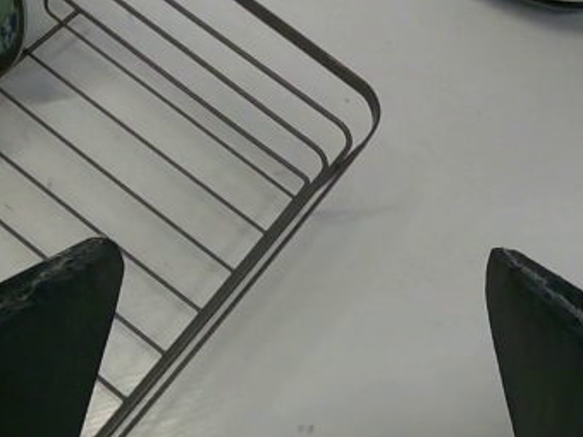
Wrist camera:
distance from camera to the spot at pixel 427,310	43.0 cm
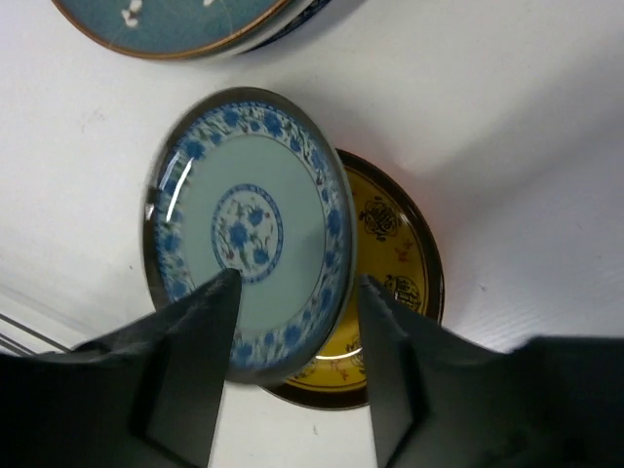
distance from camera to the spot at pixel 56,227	31.6 cm
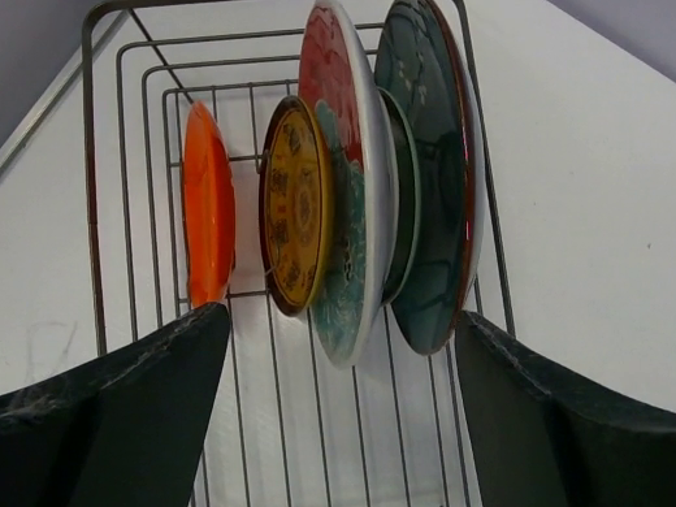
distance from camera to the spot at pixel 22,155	43.7 cm
